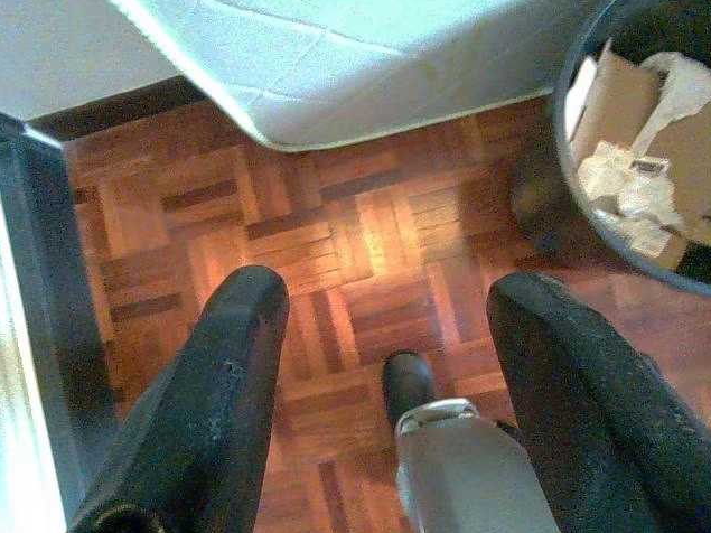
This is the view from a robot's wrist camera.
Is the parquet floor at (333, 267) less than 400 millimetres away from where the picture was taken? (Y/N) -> N
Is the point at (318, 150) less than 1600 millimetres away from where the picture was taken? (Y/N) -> Y
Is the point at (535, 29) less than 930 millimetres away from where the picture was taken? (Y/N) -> Y
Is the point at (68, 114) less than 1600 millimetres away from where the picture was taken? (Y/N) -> Y
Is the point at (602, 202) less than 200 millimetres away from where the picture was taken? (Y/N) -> N
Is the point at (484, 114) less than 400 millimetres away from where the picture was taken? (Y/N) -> N
